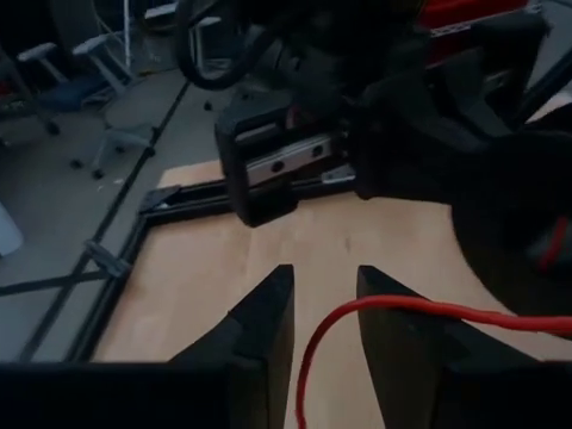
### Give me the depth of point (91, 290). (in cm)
It's 174.3 cm away.

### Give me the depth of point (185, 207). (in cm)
It's 61.4 cm away.

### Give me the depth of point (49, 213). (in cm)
It's 242.6 cm away.

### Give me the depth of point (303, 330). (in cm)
It's 39.9 cm away.

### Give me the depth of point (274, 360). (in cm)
It's 6.8 cm away.

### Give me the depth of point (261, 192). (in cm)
It's 17.3 cm away.

